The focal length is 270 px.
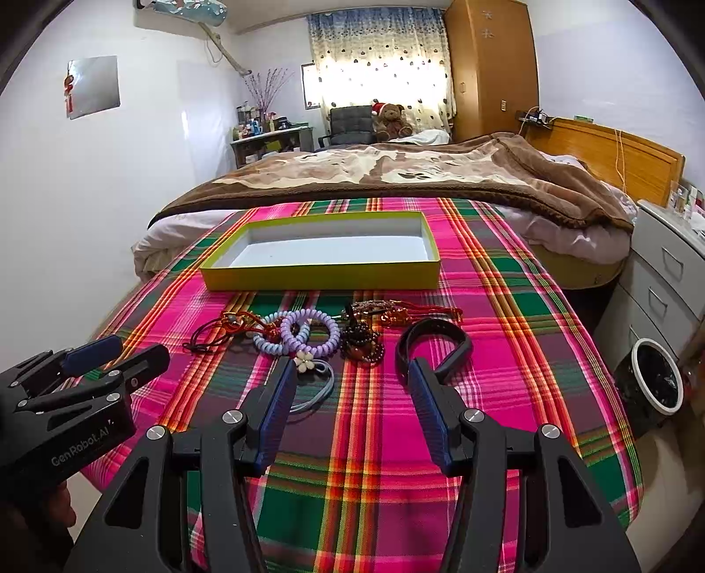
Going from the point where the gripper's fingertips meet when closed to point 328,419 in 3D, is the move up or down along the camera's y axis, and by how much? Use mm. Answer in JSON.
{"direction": "down", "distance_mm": 46}

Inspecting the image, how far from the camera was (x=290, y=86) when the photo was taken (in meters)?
2.147

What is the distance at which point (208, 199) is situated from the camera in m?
0.738

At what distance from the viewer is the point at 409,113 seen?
2.213 m

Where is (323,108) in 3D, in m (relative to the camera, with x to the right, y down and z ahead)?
(-0.278, -1.912, 2.282)

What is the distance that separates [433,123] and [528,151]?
149.9 centimetres

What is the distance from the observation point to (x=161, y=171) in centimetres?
137.9

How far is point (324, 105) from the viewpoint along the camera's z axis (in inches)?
89.29

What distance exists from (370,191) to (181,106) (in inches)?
76.62

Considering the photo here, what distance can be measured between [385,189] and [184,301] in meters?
0.535

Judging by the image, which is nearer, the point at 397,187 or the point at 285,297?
the point at 285,297

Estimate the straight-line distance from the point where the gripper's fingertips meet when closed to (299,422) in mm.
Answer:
72

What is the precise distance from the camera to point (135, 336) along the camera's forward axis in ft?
0.822

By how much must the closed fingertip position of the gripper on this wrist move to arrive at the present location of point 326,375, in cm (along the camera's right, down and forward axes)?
(-2.0, 2.4, 7.2)

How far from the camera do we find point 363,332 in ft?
0.701

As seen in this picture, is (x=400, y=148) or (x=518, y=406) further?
(x=400, y=148)

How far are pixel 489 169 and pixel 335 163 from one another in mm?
778

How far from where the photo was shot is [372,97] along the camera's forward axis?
2.179 meters

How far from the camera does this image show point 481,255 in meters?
0.324

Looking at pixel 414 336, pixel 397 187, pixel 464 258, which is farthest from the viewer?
pixel 397 187

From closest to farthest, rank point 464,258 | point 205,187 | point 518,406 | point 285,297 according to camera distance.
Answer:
point 518,406
point 285,297
point 464,258
point 205,187

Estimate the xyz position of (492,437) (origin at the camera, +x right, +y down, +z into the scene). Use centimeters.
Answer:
(4.1, 4.1, 6.3)

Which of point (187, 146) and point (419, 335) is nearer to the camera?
point (419, 335)

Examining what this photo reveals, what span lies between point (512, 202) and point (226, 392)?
72.4 cm

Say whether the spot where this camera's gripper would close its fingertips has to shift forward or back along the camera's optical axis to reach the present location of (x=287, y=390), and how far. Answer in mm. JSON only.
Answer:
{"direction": "back", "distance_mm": 30}

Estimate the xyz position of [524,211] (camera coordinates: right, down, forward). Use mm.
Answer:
(456, -222, 584)

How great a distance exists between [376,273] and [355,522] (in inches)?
8.59
